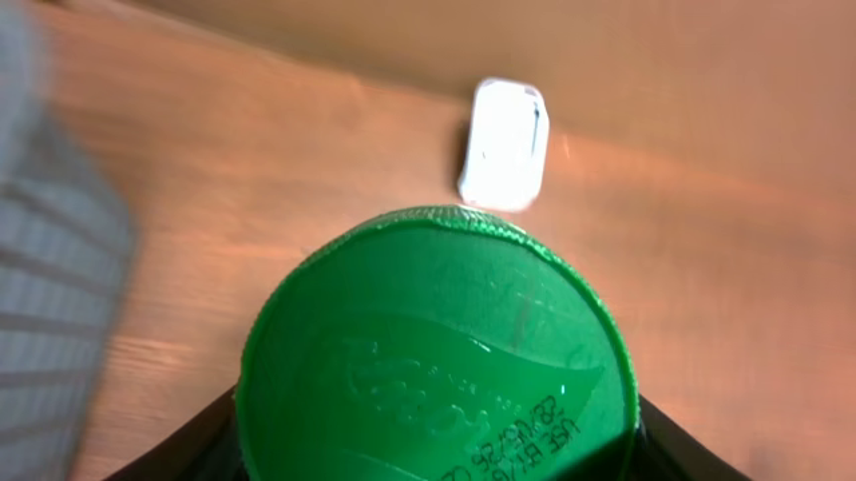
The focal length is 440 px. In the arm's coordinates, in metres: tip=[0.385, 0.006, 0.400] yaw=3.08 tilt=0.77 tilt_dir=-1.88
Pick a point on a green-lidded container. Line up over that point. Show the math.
Green-lidded container: pixel (438, 372)
Spot straight below the gripper: (424, 394)
Offset right in the picture ~ -0.005 m, ignoring height (the point only appears right of the landing spot because of the viewpoint)
Offset up in the picture ~ 0.005 m
Picture right, in the arm's axes = (cos(yaw), sin(yaw)) = (cos(3.08), sin(3.08)) = (-0.998, 0.062)
Picture up, in the arm's axes = (-sin(yaw), cos(yaw)) = (-0.062, -0.998)
Move = offset right * picture right + offset up * picture up = -0.005 * (-0.998, 0.062) + 0.005 * (-0.062, -0.998) = (0.005, -0.005) m
Target = tip + move = (0.385, 0.006) + (0.005, -0.005) = (0.390, 0.001) m
Distance to move = sqrt(0.005**2 + (-0.005)**2) = 0.007 m
Already lined up (within 0.02 m)? 0.007 < 0.02, so yes
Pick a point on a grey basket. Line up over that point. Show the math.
Grey basket: pixel (67, 231)
Spot straight below the gripper: (424, 394)
Offset right in the picture ~ -0.216 m
Offset up in the picture ~ 0.100 m
Picture right, in the arm's axes = (cos(yaw), sin(yaw)) = (cos(3.08), sin(3.08)) = (-0.998, 0.062)
Picture up, in the arm's axes = (-sin(yaw), cos(yaw)) = (-0.062, -0.998)
Move = offset right * picture right + offset up * picture up = -0.216 * (-0.998, 0.062) + 0.100 * (-0.062, -0.998) = (0.209, -0.113) m
Target = tip + move = (0.385, 0.006) + (0.209, -0.113) = (0.594, -0.107) m
Distance to move = sqrt(0.209**2 + (-0.113)**2) = 0.238 m
Already lined up (within 0.02 m)? 0.238 >= 0.02, so no
